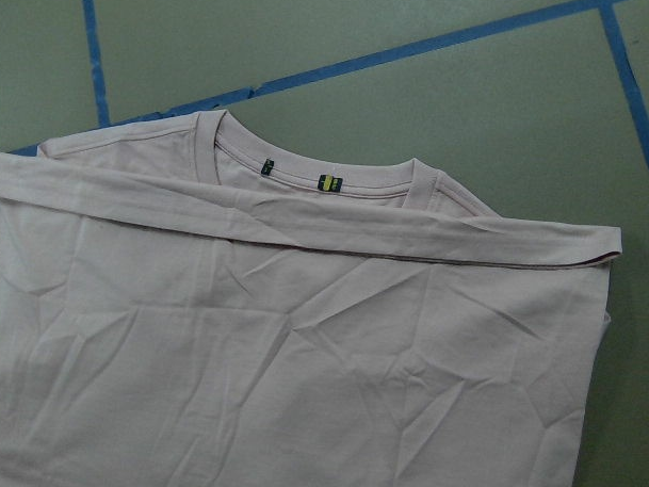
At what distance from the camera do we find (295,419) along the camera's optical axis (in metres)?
0.330

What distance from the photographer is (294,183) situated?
367 millimetres

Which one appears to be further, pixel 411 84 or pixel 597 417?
pixel 411 84

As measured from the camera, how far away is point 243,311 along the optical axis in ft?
1.174

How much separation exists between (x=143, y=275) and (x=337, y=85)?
0.207m

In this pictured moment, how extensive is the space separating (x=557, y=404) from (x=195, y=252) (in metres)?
0.270

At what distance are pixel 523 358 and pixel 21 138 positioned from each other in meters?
0.429

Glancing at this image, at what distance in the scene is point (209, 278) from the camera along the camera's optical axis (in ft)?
1.209

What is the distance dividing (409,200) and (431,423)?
15.0 centimetres

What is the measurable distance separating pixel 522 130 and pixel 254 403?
26.7 cm

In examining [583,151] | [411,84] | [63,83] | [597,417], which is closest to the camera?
[597,417]

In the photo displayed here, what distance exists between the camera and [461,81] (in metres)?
0.359

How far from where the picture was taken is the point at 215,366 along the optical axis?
35.7cm

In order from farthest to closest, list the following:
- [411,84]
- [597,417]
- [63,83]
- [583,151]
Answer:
[63,83]
[411,84]
[583,151]
[597,417]

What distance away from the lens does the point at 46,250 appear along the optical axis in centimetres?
39.3

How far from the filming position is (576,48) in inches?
13.70

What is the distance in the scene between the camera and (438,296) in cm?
33.0

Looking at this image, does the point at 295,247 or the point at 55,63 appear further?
the point at 55,63

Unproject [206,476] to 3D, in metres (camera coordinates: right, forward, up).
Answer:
(-0.082, 0.342, -0.161)

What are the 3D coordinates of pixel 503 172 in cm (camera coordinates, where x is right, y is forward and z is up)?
(12.6, 34.6, 5.0)

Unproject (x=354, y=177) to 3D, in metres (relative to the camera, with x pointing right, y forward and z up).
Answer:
(0.022, 0.362, 0.049)

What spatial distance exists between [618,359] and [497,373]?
78mm

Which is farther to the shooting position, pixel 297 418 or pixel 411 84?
pixel 411 84
